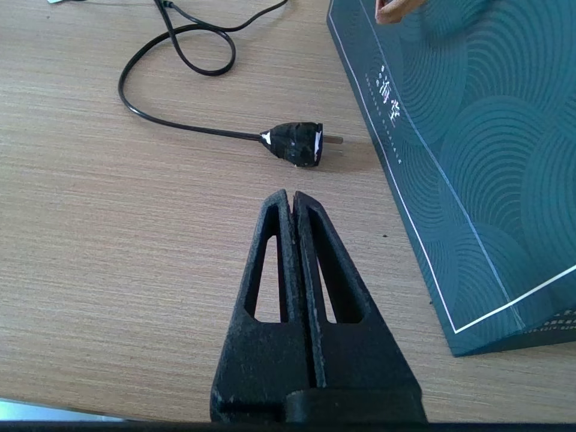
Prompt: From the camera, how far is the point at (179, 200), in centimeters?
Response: 26.2 centimeters

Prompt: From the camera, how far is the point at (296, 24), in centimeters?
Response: 37.2 centimeters

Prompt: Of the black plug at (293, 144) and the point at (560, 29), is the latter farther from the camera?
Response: no

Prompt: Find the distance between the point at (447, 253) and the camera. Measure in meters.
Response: 0.228 meters

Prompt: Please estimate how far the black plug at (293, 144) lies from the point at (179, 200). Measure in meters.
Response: 0.088 meters

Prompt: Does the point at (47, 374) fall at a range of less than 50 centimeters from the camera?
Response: yes

